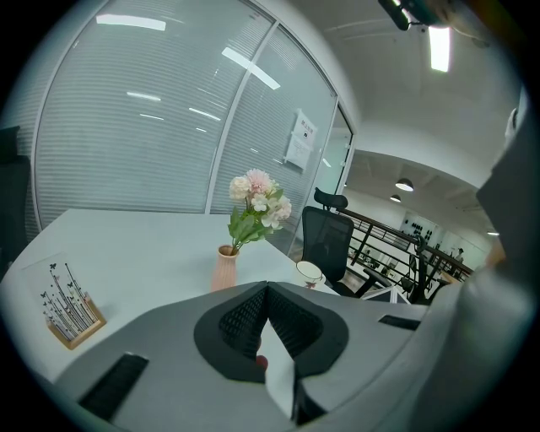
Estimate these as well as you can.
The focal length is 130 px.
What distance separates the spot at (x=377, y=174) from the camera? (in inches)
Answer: roughly 105.9 inches
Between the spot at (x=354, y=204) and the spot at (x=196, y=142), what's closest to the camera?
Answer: the spot at (x=196, y=142)
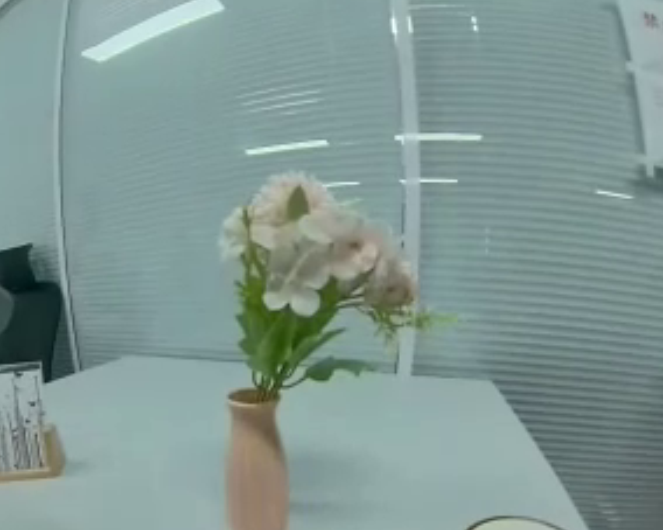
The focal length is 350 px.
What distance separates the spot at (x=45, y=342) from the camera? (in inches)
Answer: roughly 38.0 inches
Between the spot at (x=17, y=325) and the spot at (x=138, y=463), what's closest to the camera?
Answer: the spot at (x=138, y=463)
